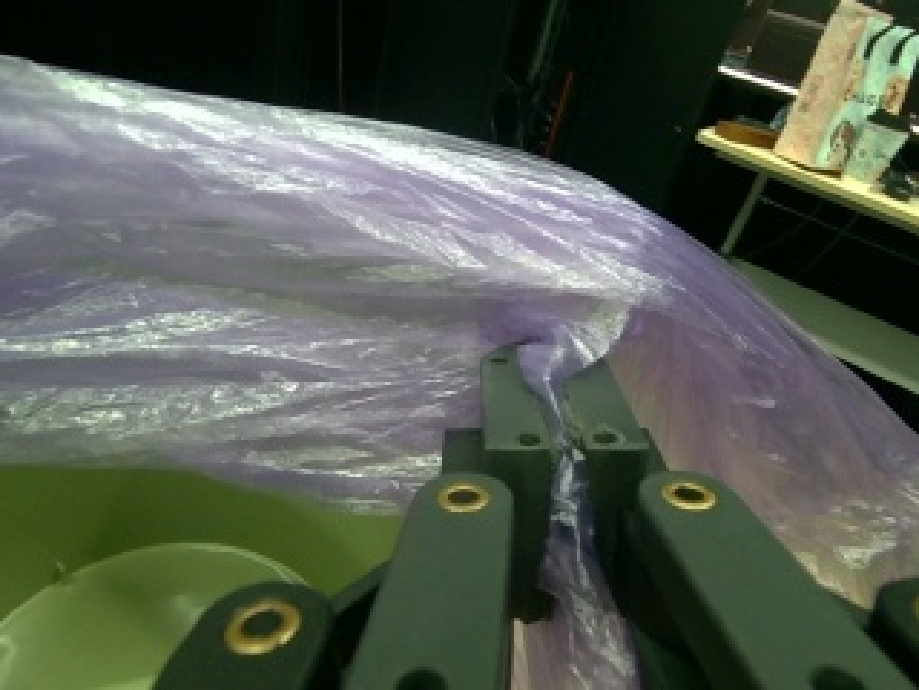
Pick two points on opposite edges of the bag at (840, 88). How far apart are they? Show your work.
Physical span ~ 19.4 cm
Edge pixels: (808, 74), (893, 111)
Apparent span = sqrt((893 - 808)**2 + (111 - 74)**2) = 93 px
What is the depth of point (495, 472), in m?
0.08
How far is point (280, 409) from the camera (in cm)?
11.4
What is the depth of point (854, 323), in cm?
176.5
